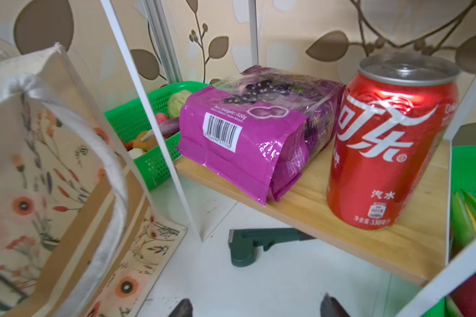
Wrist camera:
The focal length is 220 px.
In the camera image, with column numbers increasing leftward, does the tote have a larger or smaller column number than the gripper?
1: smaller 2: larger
2: larger
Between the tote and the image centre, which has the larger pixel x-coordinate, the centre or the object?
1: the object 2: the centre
2: the centre
